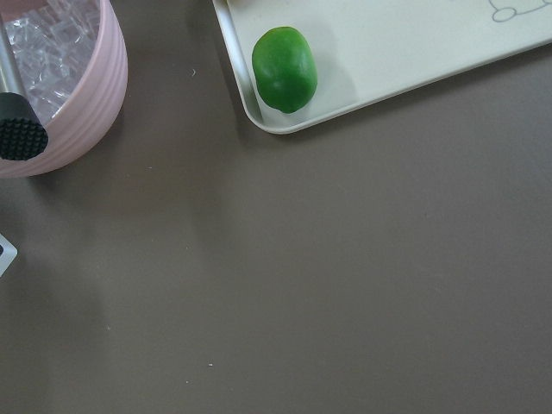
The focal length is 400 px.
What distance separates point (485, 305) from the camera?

About 27.8 centimetres

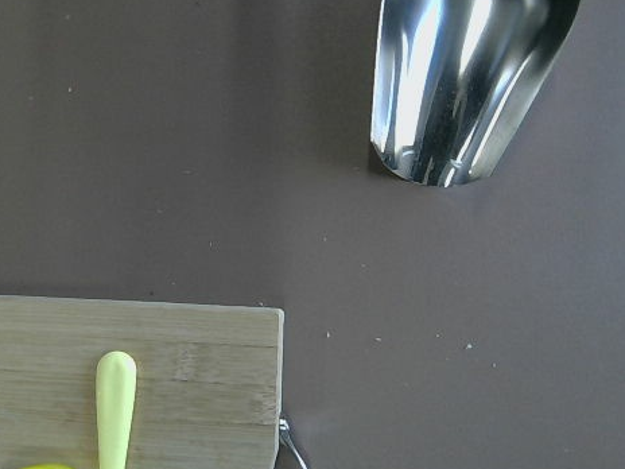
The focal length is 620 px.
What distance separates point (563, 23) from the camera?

About 32.2 centimetres

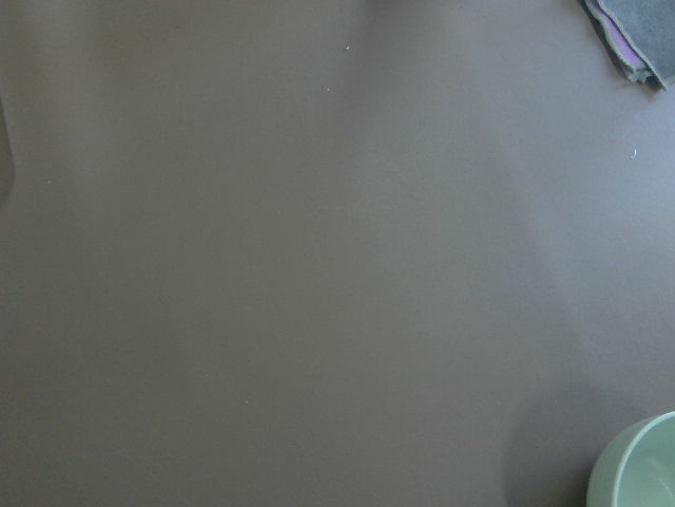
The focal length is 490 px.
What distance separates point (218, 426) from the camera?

About 29.9 centimetres

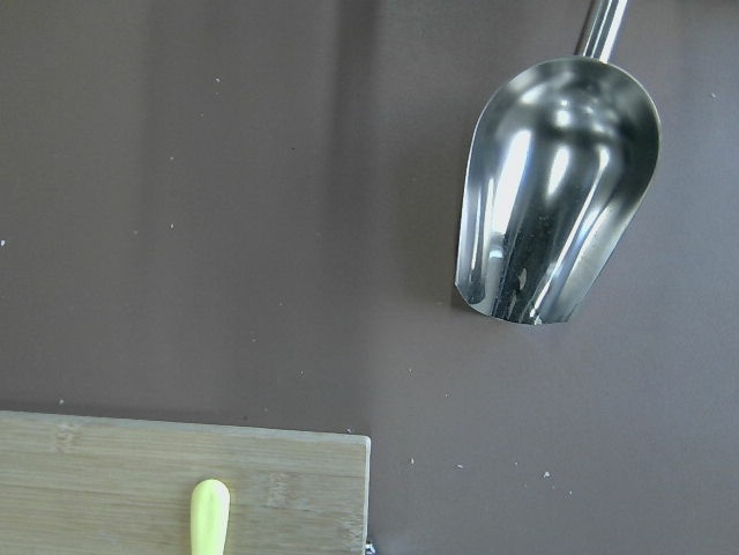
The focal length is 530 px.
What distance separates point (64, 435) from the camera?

About 32.6 centimetres

